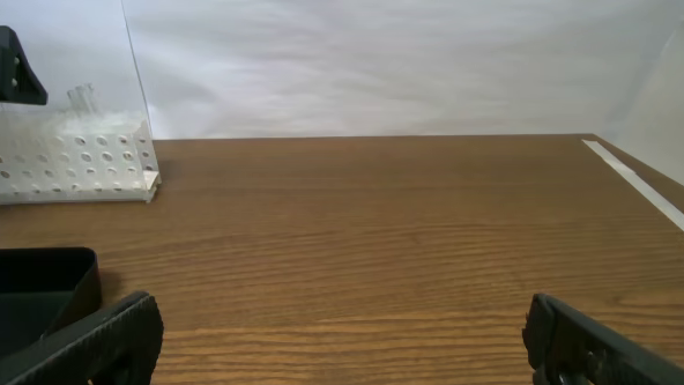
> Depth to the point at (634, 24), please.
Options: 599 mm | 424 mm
599 mm
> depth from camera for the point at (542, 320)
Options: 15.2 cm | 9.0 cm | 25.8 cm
9.0 cm
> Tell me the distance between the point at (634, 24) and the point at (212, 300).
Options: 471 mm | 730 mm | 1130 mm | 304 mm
730 mm
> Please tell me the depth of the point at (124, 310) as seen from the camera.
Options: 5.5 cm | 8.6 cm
8.6 cm
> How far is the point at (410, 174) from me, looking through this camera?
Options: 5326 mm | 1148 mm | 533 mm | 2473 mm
533 mm
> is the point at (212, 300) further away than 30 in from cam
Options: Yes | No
No
